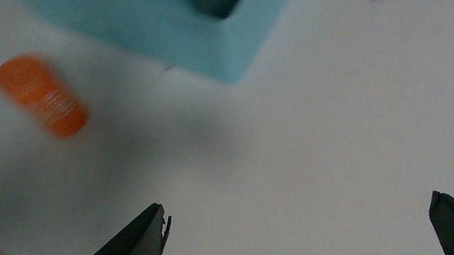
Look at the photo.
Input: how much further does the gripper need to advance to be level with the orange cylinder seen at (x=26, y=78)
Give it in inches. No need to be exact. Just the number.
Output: 8
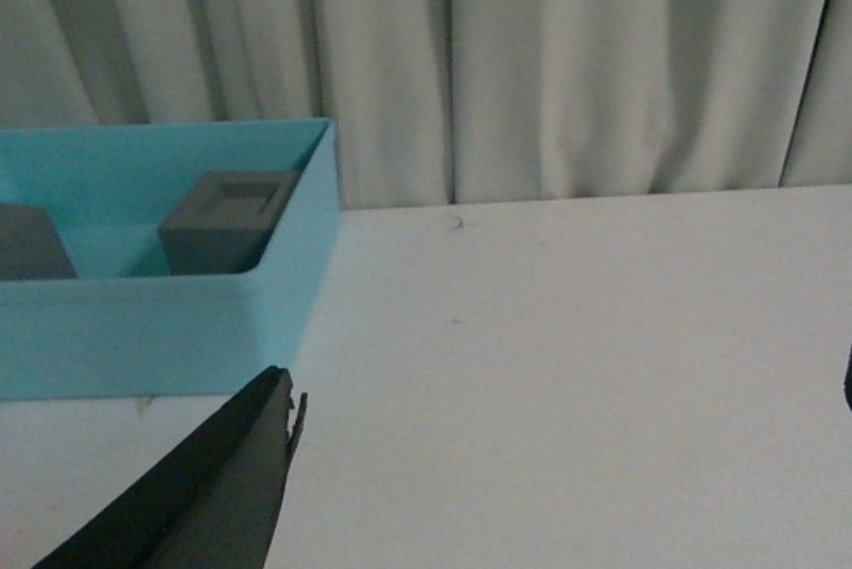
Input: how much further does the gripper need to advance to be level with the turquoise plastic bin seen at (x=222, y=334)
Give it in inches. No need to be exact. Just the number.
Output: 10
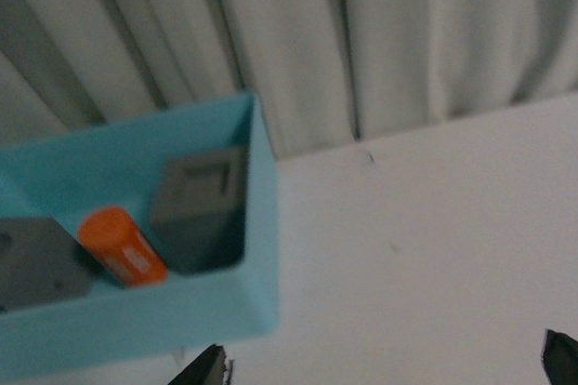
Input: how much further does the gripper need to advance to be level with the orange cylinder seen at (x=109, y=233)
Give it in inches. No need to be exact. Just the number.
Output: 10
